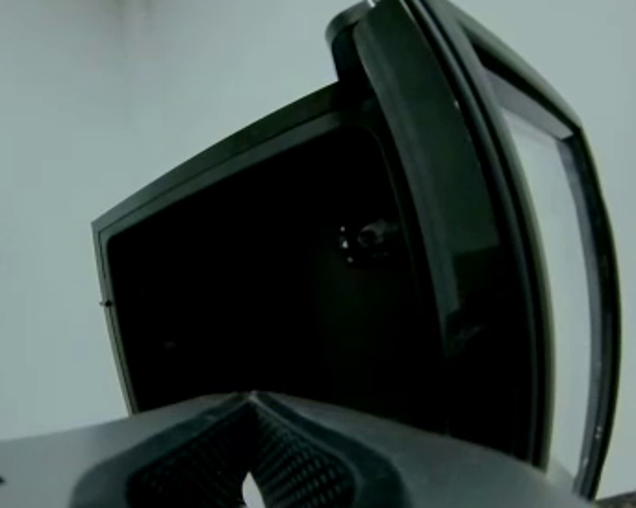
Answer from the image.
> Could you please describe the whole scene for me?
A dark, boxy object with a large black panel and a thick frame stands at a tilt in front of a plain pale wall. On its right side there is a frame with a pale area showing inside it. The gripper's grey body and dark, textured fingers are visible along the bottom edge.
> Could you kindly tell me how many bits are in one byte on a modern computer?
Eight bits
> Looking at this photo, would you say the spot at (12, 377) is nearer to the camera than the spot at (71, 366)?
Yes
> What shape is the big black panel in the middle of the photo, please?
Roughly rectangular, with rounded corners
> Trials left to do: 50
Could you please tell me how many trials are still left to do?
50 trials
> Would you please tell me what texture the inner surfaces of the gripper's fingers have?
They have a dark, grid-like texture of small raised bumps or ridges.
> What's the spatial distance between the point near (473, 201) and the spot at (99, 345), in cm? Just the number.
87.8
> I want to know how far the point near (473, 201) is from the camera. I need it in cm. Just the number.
9.5
